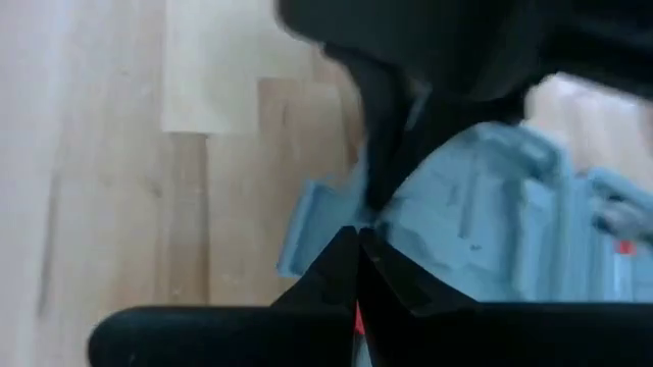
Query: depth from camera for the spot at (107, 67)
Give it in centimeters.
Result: It's 14.4 cm away.
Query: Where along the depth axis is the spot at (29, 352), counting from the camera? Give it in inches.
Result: It's 4.5 in away.
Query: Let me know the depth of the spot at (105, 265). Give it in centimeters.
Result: That's 12.8 cm.
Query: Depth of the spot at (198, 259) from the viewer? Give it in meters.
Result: 0.140 m from the camera.
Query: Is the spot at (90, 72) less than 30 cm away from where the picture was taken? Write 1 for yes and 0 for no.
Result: 1
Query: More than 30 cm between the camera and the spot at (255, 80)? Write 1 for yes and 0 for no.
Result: 0
